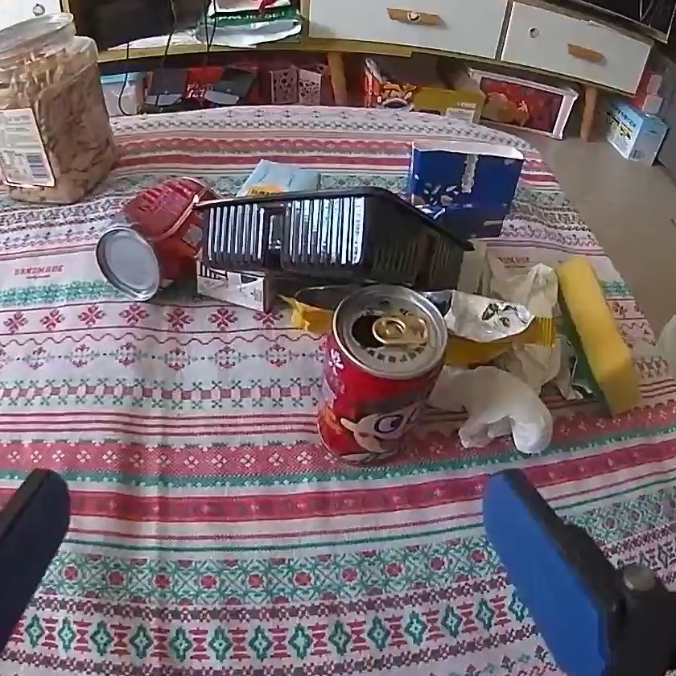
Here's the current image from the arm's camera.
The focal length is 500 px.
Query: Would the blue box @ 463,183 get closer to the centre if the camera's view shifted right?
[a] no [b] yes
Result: [b]
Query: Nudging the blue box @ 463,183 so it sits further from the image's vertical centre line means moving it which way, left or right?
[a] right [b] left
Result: [a]
